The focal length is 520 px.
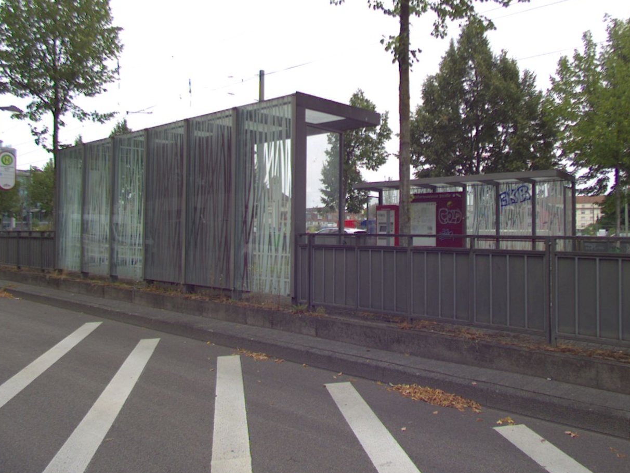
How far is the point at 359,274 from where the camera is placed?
5875 mm

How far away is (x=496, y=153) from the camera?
93.8ft

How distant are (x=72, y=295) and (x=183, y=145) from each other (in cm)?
403

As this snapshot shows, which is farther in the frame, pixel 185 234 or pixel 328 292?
pixel 185 234

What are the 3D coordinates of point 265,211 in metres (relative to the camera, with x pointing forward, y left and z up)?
(6.95, 0.66, 0.33)

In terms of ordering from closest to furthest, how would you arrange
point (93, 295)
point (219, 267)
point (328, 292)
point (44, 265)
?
point (328, 292)
point (219, 267)
point (93, 295)
point (44, 265)

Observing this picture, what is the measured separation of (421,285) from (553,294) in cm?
129

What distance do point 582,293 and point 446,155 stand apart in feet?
103

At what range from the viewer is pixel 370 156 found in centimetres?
2036

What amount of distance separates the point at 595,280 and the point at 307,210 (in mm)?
3417

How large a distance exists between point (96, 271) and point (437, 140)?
2259 centimetres

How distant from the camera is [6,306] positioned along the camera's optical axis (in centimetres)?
996

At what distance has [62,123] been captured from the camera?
1243cm

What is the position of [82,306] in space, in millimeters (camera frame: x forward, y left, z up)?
(8828, 3910, -1147)

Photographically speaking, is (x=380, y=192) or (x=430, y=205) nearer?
(x=430, y=205)

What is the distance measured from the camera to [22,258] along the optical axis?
41.7 feet

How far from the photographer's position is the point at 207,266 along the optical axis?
798 centimetres

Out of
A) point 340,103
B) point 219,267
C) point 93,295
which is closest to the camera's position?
point 340,103

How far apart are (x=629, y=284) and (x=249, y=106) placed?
5120mm

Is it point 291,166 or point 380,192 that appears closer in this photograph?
point 291,166

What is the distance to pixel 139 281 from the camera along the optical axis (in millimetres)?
10144

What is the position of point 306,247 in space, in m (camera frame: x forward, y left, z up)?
(6.34, 0.11, -0.13)

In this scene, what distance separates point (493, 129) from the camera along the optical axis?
2849 cm
